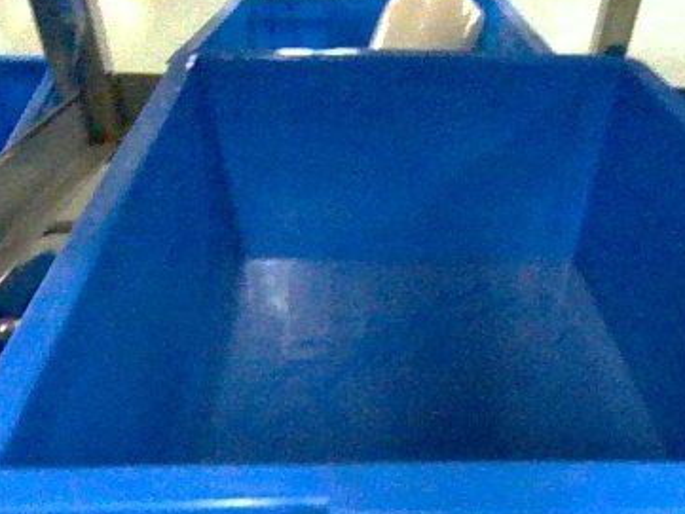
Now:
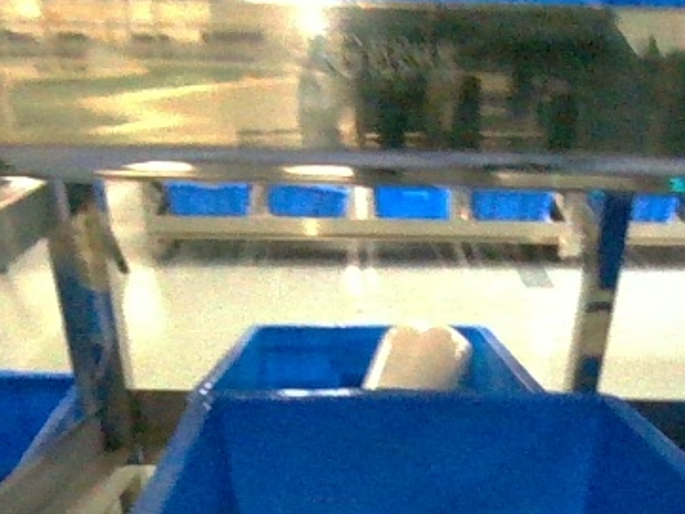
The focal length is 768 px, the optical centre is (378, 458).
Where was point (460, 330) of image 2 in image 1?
out of view
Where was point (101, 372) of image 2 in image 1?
[77, 54]
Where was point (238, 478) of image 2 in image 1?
[228, 153]
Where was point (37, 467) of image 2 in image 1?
[17, 153]
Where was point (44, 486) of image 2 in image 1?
[28, 175]
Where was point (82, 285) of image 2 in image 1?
out of view
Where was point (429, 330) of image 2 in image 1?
out of view
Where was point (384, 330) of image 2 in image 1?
out of view
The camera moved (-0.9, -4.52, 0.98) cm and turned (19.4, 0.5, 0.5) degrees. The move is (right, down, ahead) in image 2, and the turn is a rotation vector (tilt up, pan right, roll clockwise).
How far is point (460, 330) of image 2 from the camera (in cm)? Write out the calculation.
Same point in image 1: out of view, so can't triangulate
Estimated depth ≈ 104.3 cm
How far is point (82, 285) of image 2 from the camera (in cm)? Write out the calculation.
Same point in image 1: out of view, so can't triangulate
Estimated depth ≈ 98.7 cm
